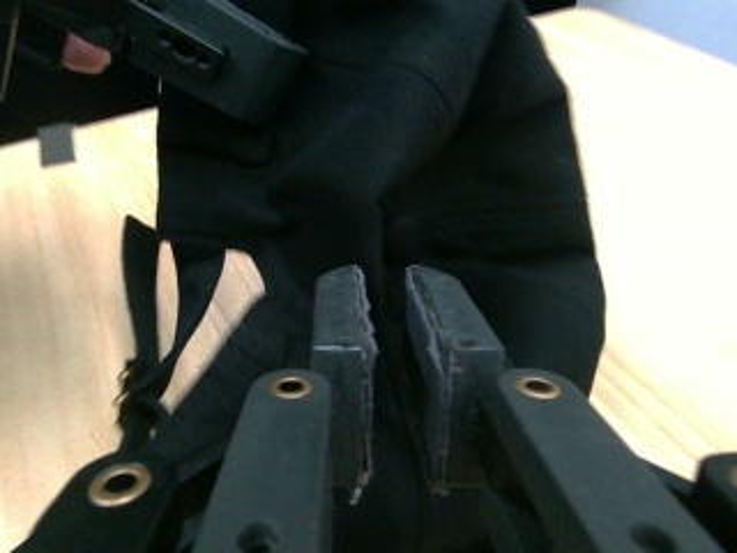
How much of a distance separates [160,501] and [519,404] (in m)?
0.04

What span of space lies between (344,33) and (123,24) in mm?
55

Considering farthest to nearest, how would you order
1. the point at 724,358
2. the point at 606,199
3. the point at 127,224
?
the point at 606,199
the point at 127,224
the point at 724,358

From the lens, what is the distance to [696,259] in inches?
10.70

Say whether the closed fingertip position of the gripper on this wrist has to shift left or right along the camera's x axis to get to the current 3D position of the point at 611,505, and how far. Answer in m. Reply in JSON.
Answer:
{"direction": "right", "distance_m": 0.021}

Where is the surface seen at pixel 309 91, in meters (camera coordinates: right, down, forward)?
(-0.016, -0.049, 0.130)

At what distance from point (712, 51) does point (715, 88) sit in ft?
3.42

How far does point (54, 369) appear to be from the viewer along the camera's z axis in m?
0.21

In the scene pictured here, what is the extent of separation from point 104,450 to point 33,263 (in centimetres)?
12.4

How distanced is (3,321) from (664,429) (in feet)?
0.96

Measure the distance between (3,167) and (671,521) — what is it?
38.1 centimetres

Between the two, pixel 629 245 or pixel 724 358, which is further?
pixel 629 245

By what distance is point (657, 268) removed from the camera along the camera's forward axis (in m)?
0.27

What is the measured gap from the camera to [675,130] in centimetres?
36.2

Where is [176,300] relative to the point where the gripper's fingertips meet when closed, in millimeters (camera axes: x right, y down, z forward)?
(-94, 3, 121)

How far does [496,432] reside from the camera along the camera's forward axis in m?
0.07

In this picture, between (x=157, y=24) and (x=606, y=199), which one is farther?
(x=606, y=199)

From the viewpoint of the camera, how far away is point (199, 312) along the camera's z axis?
0.728 ft

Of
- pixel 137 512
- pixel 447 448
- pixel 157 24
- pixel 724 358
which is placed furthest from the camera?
pixel 724 358

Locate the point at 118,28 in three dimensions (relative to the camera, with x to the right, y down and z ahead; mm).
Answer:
(-59, -58, 114)

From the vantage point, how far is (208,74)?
12.4 cm

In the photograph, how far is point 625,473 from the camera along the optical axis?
0.05 m

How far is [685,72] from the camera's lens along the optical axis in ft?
1.40

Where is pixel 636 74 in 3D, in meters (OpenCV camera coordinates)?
(0.219, -0.165, 0.421)

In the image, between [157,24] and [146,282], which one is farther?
[146,282]

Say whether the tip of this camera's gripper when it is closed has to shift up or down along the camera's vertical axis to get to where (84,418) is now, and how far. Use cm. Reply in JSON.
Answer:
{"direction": "down", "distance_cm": 4.8}

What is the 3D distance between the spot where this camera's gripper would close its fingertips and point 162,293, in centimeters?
16.1
